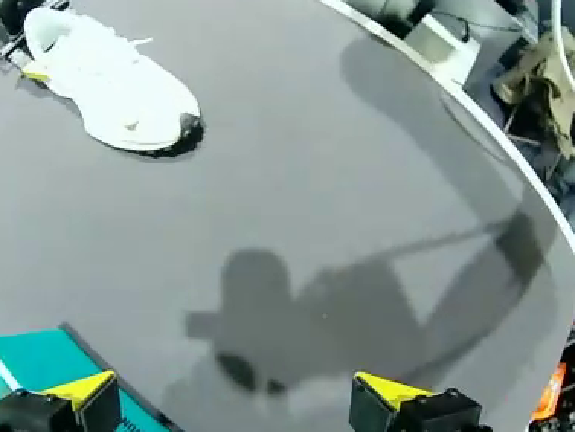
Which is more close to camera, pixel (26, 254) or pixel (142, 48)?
Pixel (26, 254)
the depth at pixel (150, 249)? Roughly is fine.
0.32m
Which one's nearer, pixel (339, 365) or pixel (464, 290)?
Pixel (339, 365)
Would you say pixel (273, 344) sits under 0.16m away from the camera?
No
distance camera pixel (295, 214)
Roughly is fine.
0.36m
